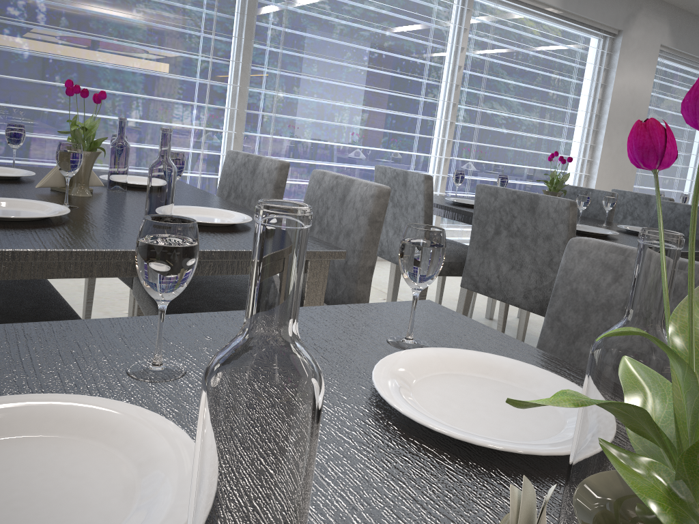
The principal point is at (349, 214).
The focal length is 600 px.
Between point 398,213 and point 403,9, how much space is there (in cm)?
243

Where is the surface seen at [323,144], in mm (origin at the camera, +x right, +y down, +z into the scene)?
(-181, -479, 4157)

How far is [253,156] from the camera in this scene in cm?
202

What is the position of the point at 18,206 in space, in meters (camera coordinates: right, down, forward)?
(-0.67, -0.02, 1.21)

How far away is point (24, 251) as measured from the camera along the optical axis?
904 millimetres

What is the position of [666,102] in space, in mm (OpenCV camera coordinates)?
(3326, -1174, 6330)

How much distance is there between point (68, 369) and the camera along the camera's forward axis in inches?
20.5

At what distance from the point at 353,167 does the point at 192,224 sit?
3.68 metres

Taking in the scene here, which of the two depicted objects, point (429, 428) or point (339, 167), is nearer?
point (429, 428)

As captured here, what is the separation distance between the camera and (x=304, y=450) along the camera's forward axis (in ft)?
0.80

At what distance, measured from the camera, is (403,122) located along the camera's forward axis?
4.50 metres

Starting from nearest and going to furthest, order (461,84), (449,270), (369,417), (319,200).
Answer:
(369,417)
(319,200)
(449,270)
(461,84)

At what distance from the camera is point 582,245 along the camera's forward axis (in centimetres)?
88

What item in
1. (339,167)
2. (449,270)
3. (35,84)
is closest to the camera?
(449,270)

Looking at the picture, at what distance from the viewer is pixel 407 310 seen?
841 mm

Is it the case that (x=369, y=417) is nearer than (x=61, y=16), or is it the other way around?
(x=369, y=417)

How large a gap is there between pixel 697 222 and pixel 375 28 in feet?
8.22

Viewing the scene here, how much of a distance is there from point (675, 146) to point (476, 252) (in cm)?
189

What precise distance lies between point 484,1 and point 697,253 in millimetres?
3253

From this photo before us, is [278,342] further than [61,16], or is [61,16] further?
[61,16]

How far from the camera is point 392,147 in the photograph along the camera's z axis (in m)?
4.48

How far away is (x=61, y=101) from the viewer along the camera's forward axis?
3.23 m

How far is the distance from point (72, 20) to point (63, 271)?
2.67 metres
